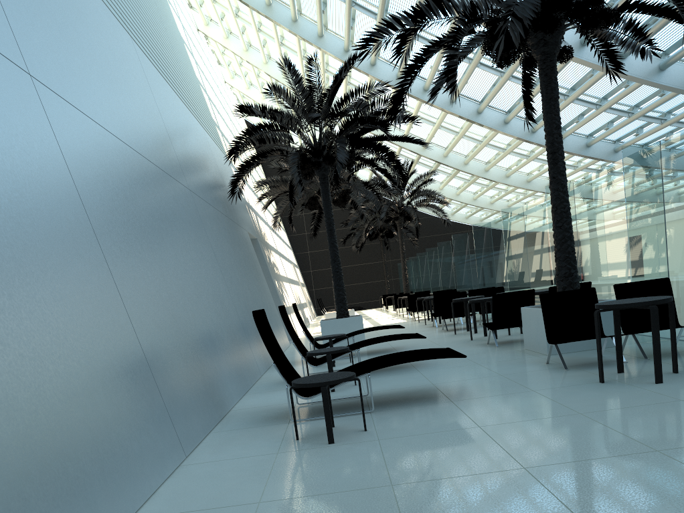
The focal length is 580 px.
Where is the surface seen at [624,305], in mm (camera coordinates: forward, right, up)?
(5445, 2634, -459)

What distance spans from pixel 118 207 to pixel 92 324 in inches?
77.6

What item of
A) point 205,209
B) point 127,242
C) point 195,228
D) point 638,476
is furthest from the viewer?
point 205,209

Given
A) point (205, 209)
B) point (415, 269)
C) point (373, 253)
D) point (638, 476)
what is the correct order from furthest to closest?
point (373, 253)
point (415, 269)
point (205, 209)
point (638, 476)

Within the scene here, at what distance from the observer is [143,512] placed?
11.3ft

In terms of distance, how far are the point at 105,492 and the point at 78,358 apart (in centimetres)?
88

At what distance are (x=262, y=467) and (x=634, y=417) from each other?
9.27ft

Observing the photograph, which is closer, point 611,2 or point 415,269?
point 611,2

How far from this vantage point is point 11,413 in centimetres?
271

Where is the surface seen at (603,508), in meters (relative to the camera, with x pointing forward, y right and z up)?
(2.67, 1.28, -1.21)

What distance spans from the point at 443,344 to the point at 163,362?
689cm

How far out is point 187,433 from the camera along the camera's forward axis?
499 cm

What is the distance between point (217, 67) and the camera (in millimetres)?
30911

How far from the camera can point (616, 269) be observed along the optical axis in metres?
9.47

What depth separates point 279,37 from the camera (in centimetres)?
2400

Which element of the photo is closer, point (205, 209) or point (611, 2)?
point (205, 209)

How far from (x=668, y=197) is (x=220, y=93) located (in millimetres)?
21380

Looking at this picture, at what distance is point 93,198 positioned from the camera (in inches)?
202

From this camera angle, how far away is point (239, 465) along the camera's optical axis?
14.1 feet

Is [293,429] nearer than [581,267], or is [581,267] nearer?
[293,429]

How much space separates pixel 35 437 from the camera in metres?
2.81

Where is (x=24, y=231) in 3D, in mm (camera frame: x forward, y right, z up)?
(3665, -1946, 149)

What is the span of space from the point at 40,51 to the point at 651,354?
7124mm
